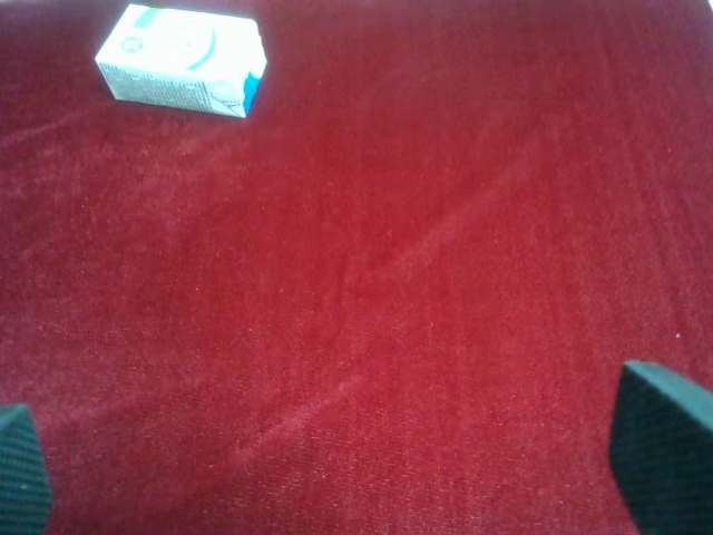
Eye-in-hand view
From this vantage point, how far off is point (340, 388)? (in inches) About 15.1 in from the camera.
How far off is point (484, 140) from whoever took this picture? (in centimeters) Looks like 48.6 cm.
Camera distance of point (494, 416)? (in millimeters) About 372 mm from the camera.
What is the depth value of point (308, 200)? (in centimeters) Point (308, 200) sits about 46.0 cm away.
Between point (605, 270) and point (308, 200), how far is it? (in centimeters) I get 19.6 cm.
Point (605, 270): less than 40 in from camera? yes
